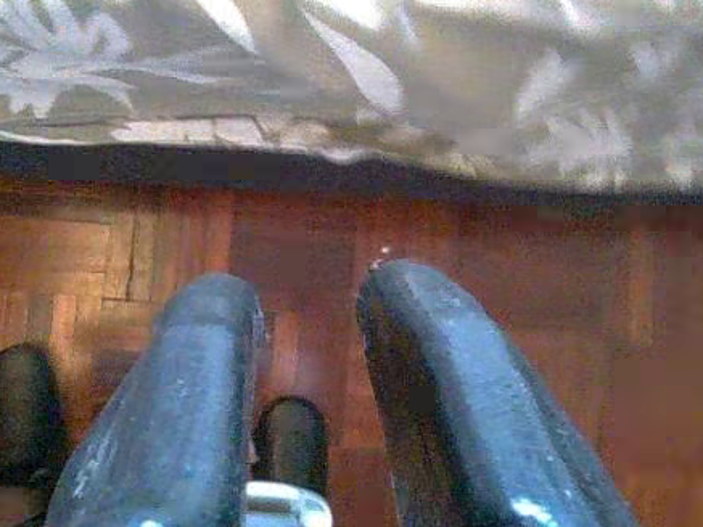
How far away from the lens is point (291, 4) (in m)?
0.287

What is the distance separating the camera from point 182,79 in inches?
14.00

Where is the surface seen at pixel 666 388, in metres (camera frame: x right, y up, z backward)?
(0.337, -0.134, -0.719)

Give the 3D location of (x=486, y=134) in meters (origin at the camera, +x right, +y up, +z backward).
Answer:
(0.083, 0.080, -0.404)

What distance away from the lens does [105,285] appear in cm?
66.6

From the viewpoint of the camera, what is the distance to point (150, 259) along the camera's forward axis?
670 millimetres

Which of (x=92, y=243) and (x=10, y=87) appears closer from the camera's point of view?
(x=10, y=87)

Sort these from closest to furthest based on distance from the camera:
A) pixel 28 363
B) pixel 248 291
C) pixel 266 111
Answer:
pixel 248 291
pixel 266 111
pixel 28 363

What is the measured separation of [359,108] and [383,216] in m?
0.309

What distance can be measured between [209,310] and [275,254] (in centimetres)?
61.6

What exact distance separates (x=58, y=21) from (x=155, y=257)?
0.400 m

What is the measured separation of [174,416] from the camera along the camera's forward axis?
60 mm

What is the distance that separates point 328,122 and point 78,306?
15.47 inches

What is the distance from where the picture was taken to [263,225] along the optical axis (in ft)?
2.246

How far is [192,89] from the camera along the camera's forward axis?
37.0cm

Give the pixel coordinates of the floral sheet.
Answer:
(274,16)

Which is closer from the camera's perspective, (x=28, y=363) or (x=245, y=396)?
(x=245, y=396)

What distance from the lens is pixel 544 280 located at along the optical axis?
711 millimetres
